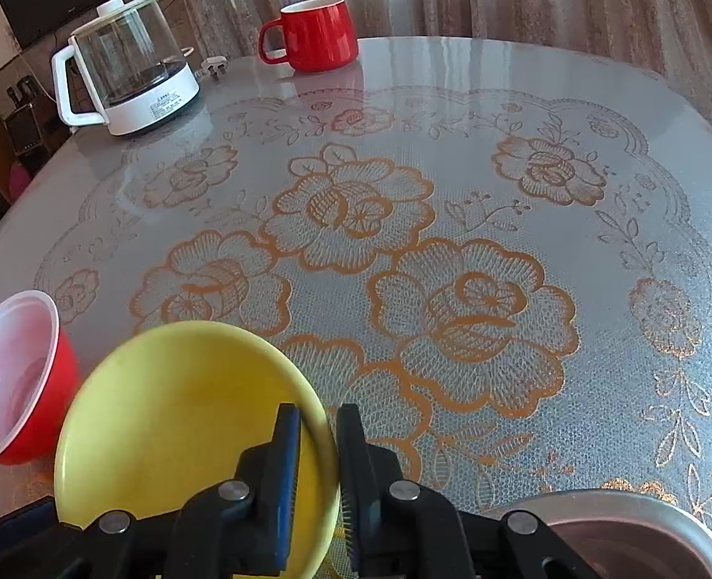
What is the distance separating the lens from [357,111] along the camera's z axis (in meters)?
0.343

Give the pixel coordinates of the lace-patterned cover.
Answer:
(452,263)

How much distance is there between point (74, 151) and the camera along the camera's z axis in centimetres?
43.6

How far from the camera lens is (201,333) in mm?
138

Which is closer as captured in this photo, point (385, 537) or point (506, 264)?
point (385, 537)

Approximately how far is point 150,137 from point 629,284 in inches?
19.15

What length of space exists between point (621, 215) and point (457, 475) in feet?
0.706

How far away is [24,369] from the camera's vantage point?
189 mm

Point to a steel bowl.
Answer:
[641, 566]

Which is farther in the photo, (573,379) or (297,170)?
(297,170)

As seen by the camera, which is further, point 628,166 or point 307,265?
point 628,166

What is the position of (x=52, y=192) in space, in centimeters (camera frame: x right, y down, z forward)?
(-37.8, -13.2, 36.8)

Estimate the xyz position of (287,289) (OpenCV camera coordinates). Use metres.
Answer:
(-0.039, 0.000, 0.220)

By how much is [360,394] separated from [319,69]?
1.320 ft

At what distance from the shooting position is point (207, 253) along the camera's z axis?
0.813 feet

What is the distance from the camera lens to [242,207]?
27.2cm

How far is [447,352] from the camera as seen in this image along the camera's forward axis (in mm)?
184

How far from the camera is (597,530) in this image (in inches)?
3.31

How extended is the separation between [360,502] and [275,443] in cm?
3.0
